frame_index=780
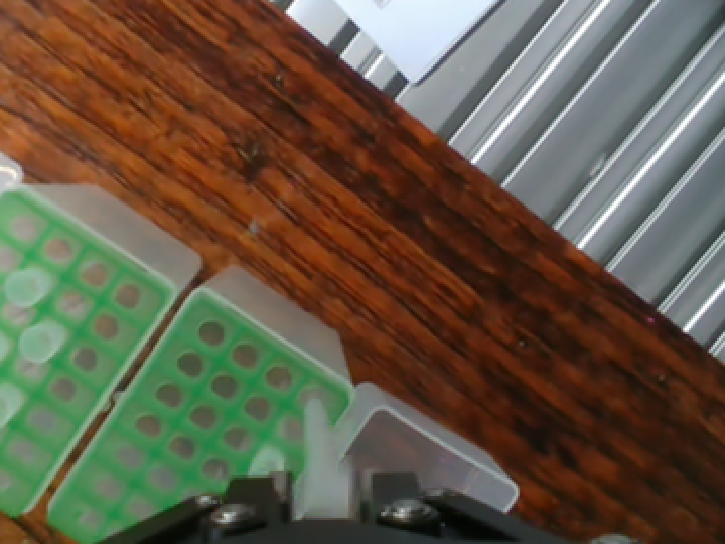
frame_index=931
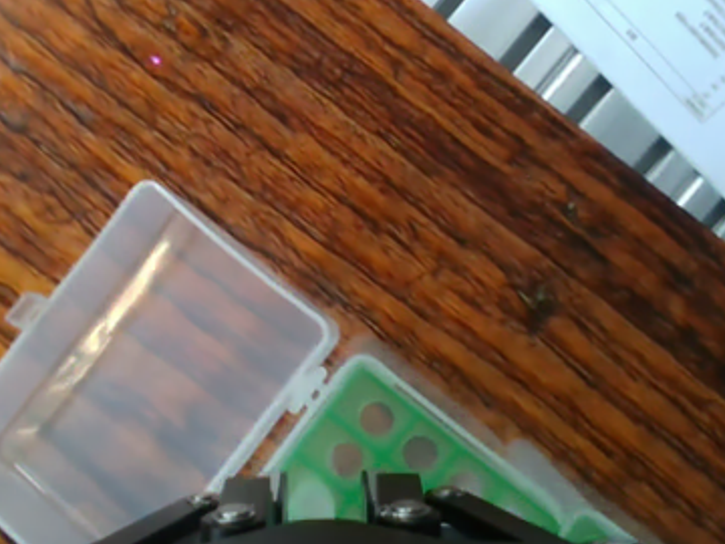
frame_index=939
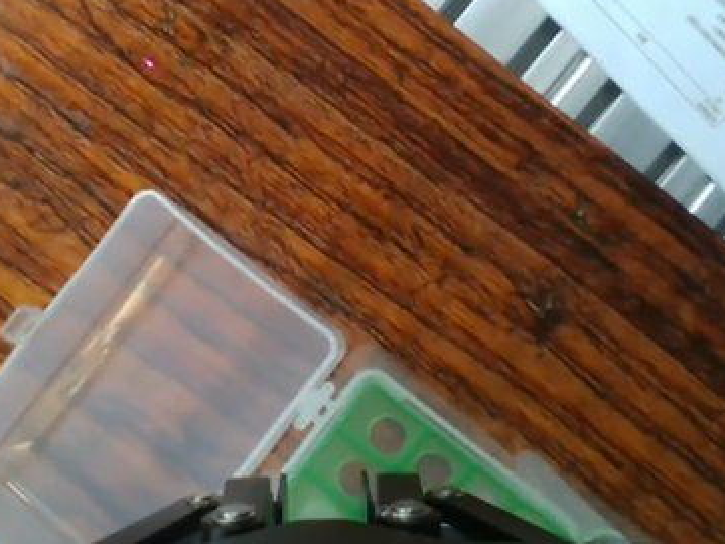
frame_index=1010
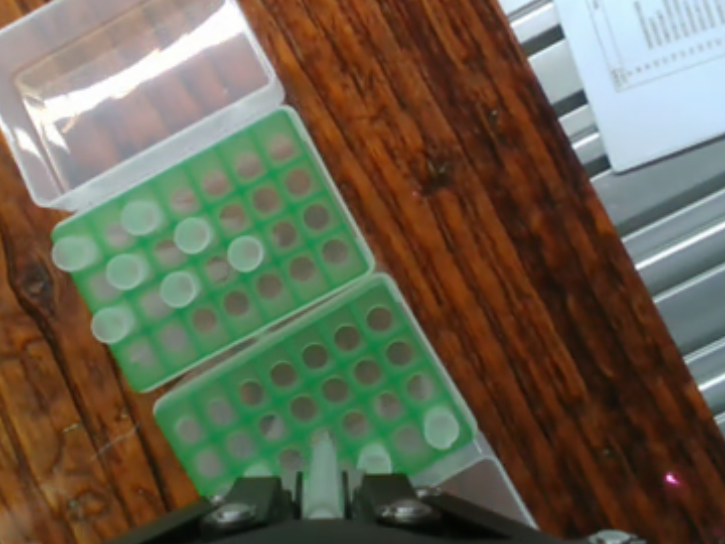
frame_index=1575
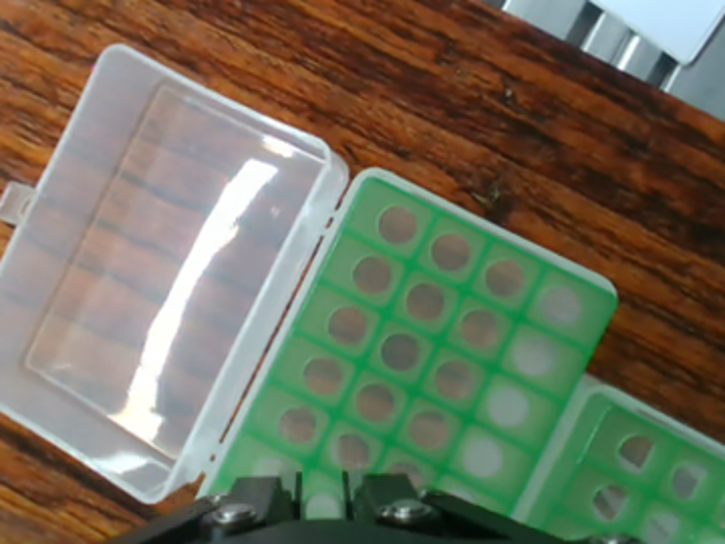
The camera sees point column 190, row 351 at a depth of 40.3 cm.
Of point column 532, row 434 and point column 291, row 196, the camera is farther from point column 291, row 196.
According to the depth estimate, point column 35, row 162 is 40.1 cm from the camera.
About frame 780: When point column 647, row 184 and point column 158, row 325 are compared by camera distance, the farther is point column 647, row 184.
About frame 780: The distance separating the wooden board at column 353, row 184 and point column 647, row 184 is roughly 17.1 cm.
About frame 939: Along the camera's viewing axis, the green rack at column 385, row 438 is 28.5 cm out.
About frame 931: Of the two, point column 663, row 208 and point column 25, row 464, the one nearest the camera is point column 25, row 464.
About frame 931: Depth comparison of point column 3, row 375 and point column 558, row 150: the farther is point column 558, row 150.
